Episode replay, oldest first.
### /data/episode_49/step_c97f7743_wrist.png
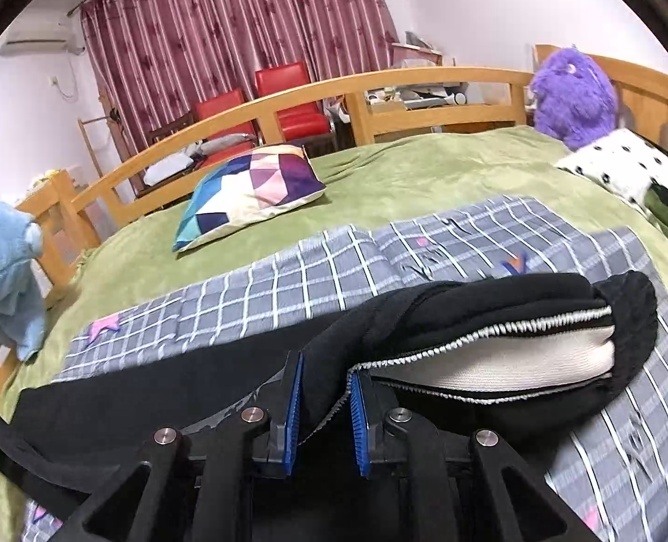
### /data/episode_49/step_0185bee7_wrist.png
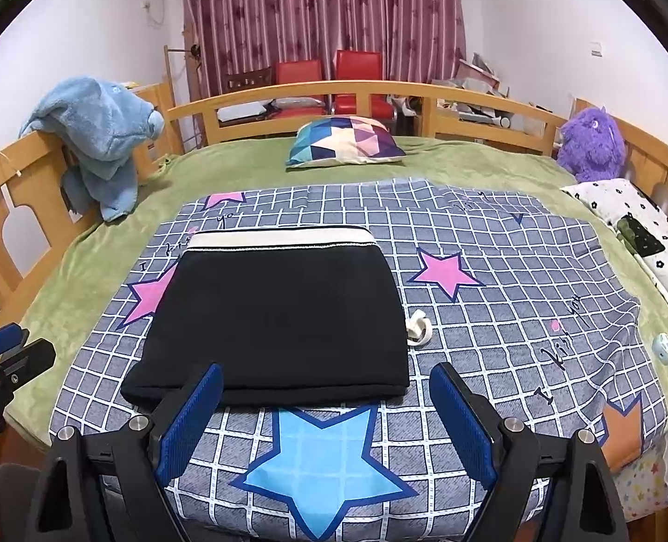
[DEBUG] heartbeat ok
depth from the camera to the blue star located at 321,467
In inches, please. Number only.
8.7
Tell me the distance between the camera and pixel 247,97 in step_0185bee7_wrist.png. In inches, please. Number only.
38.4
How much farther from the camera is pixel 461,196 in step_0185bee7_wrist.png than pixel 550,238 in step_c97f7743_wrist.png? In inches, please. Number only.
12.6
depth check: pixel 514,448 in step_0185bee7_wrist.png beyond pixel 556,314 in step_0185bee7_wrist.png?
No
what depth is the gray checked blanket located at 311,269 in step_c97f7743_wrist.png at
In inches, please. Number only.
15.9
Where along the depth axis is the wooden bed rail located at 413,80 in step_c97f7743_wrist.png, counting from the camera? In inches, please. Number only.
29.0
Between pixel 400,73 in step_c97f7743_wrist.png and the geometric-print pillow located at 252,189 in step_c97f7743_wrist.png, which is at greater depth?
pixel 400,73 in step_c97f7743_wrist.png
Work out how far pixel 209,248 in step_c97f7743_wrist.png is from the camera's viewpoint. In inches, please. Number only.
22.4
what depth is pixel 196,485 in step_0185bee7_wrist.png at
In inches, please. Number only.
7.8
